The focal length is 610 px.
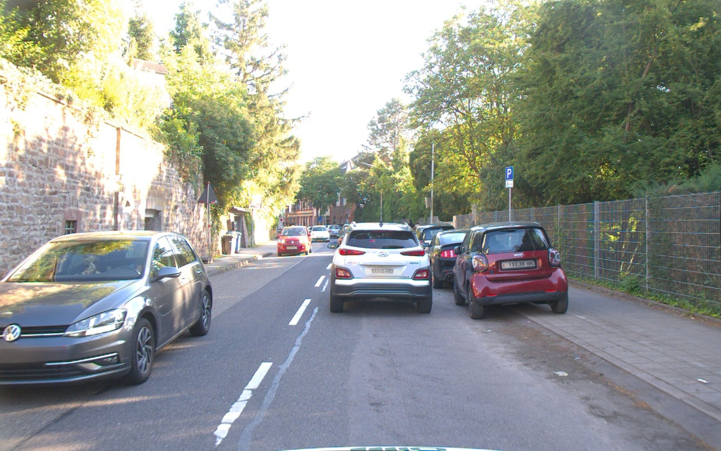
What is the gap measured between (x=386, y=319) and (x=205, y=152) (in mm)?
17293

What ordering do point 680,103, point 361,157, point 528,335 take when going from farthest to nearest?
point 361,157
point 680,103
point 528,335

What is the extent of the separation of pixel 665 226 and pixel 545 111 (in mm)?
5442

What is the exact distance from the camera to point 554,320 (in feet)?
31.1

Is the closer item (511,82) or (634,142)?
(634,142)

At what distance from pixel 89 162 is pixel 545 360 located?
10904 millimetres

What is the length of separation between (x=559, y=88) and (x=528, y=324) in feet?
25.2

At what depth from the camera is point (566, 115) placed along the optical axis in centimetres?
1581

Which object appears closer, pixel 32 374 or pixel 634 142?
pixel 32 374

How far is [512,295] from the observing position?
10.0 meters

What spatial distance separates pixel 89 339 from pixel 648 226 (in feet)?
32.9

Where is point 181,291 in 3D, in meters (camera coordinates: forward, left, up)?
(7.18, 2.19, -0.78)

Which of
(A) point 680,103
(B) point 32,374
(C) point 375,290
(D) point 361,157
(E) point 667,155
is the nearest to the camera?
(B) point 32,374

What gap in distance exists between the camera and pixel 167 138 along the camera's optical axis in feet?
68.1

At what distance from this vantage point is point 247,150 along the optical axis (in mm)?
26845

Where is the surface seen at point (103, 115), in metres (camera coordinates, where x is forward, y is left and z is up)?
(15.57, 6.75, 2.60)

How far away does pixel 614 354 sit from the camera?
698 centimetres

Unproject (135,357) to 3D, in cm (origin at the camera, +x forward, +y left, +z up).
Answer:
(571, 218, -122)

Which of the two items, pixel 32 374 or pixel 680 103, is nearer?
pixel 32 374

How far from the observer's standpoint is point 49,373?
5.21 meters

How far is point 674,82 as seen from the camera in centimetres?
1439

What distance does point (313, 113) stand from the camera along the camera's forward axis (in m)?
52.0

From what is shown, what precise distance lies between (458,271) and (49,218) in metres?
8.05
